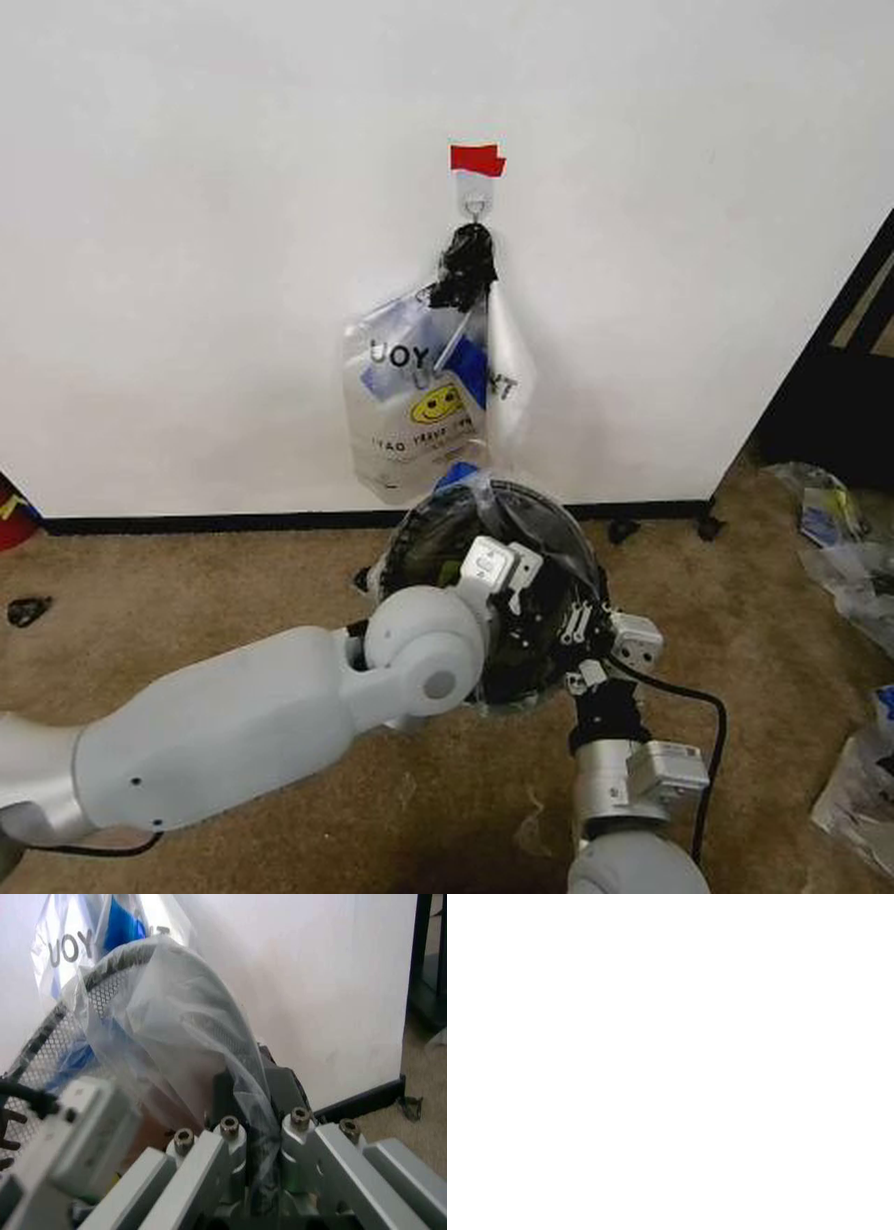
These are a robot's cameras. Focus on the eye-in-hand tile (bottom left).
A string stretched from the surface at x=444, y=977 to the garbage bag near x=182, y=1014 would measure 95 cm.
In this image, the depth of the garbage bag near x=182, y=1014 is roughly 12 cm.
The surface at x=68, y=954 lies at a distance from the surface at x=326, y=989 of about 47 cm.
